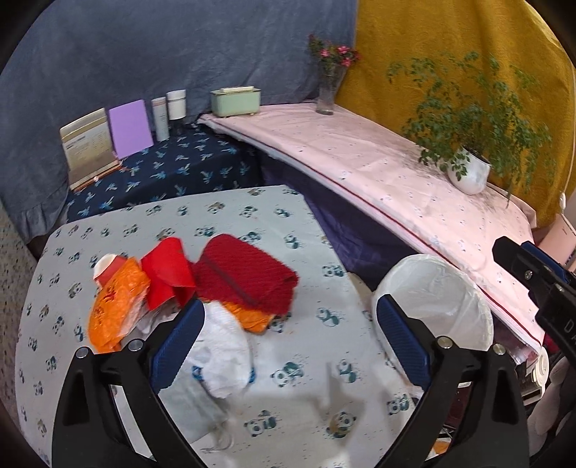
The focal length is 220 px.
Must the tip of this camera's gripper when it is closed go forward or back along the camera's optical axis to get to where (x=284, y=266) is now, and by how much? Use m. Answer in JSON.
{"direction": "forward", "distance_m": 0.151}

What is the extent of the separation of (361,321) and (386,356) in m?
0.06

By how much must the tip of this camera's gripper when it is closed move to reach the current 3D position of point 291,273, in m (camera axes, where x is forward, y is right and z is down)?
(0.139, 0.004, 0.014)

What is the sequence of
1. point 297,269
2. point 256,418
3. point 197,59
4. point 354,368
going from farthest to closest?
point 197,59 > point 297,269 > point 354,368 > point 256,418

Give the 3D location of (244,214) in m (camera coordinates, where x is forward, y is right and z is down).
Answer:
(0.422, -0.086, -0.037)

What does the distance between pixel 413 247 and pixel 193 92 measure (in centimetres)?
99.8

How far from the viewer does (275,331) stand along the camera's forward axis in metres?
0.26

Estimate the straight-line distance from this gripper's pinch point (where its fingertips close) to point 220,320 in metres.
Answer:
0.15

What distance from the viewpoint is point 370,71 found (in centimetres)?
82.1

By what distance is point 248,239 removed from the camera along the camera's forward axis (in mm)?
376

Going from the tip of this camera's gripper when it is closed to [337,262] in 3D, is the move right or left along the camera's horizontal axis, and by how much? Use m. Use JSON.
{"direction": "right", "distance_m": 0.080}

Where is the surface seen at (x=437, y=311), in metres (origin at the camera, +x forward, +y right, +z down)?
(0.388, 0.328, 0.172)

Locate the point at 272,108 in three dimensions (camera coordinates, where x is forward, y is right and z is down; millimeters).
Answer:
(957, -79, -612)

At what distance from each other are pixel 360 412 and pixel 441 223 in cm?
42.0

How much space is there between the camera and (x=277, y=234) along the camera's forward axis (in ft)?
1.28

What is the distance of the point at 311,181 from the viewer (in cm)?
72.2

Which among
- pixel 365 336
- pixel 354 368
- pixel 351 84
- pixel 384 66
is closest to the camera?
pixel 354 368

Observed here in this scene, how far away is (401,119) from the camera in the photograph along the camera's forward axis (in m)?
0.87

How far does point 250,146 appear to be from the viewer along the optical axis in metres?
0.76

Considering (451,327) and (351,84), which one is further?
(351,84)

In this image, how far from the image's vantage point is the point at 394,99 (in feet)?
2.73

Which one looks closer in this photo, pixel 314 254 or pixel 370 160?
pixel 314 254

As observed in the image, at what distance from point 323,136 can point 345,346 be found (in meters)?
0.67

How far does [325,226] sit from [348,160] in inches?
11.10

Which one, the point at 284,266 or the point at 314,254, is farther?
the point at 314,254

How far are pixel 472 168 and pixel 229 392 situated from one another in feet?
2.65

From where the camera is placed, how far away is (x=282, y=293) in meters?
0.26
